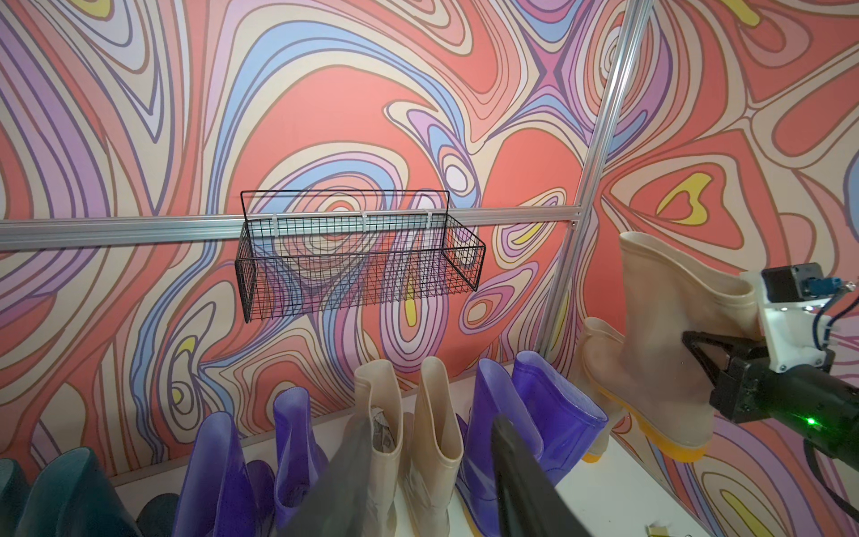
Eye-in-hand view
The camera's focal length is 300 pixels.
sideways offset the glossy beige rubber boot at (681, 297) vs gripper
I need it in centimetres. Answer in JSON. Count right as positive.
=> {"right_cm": 30.5}
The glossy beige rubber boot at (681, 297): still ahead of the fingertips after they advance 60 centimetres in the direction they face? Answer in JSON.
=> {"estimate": false}
